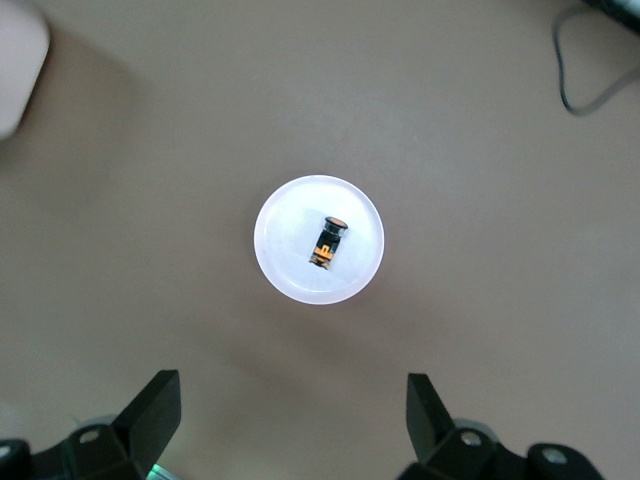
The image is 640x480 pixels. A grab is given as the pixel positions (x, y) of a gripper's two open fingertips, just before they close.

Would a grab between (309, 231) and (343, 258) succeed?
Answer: Yes

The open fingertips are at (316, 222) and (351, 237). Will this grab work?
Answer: Yes

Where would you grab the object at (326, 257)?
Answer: [[313, 234], [344, 247]]

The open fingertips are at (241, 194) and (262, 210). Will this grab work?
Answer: No

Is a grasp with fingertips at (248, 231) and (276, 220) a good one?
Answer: No

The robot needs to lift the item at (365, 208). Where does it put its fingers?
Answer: [[260, 199], [281, 214]]

